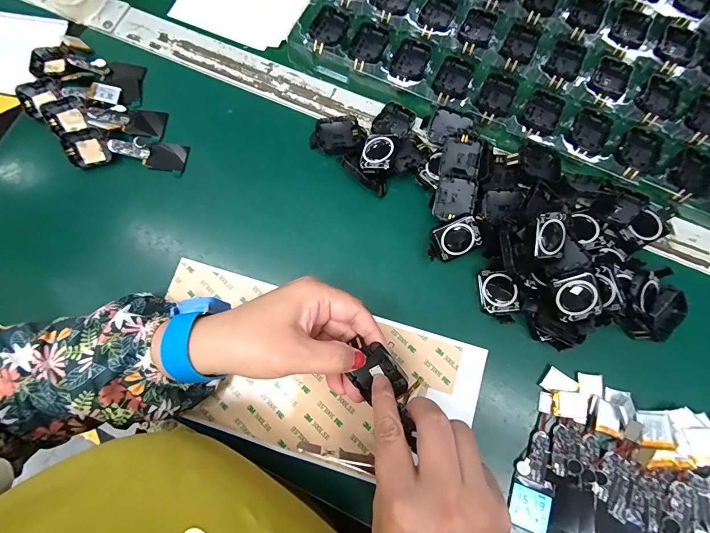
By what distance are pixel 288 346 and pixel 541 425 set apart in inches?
8.45

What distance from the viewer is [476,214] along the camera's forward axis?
0.926 ft

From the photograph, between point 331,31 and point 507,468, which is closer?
point 507,468

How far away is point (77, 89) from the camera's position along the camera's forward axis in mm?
323

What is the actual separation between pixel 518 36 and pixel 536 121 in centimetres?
9.8

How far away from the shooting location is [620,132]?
1.009 ft

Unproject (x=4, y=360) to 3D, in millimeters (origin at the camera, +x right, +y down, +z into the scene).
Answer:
(-226, 60, 213)

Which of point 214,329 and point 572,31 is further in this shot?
point 572,31

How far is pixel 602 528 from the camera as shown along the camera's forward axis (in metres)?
0.239

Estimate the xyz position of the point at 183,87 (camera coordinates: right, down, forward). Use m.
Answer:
(-0.174, -0.181, 0.334)

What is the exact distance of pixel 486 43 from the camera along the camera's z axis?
333mm

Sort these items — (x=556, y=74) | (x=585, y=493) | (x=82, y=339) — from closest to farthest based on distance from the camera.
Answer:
(x=82, y=339), (x=585, y=493), (x=556, y=74)

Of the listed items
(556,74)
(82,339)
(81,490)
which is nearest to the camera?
(81,490)

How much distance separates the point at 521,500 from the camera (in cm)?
25.1

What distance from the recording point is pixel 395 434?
0.629 ft

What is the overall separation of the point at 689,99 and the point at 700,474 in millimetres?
331

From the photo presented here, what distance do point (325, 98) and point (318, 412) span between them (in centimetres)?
29.6

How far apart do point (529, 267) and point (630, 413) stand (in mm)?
134

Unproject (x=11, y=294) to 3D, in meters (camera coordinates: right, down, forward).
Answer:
(-0.430, 0.035, 0.412)

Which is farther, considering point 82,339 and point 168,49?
point 168,49

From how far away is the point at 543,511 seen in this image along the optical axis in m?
0.245

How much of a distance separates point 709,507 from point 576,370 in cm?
12.2

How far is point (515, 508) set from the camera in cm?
25.1
